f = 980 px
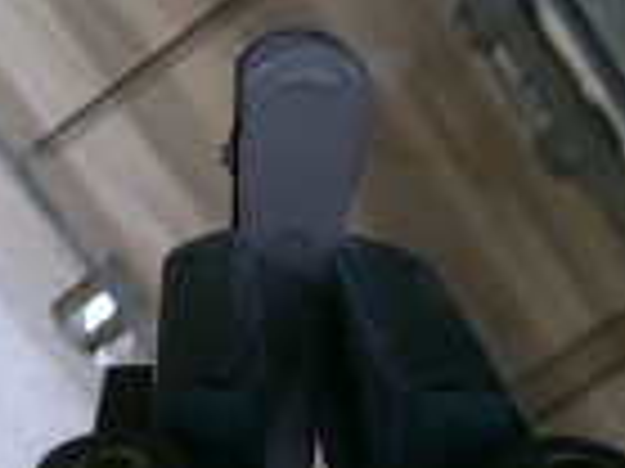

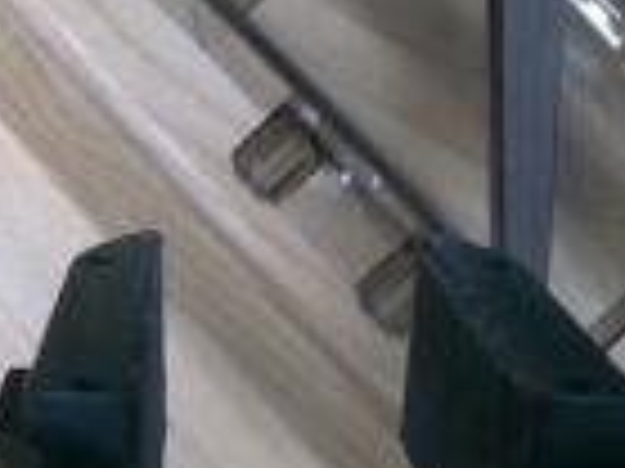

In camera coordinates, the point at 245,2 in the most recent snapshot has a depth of 190 mm.
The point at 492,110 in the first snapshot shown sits 190 mm from the camera.
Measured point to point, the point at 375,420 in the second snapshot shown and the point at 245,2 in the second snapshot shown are 83 mm apart.
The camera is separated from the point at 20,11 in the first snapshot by 180 mm.
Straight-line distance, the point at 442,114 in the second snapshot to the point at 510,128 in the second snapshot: 41 mm.
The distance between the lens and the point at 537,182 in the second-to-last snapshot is 192 mm.
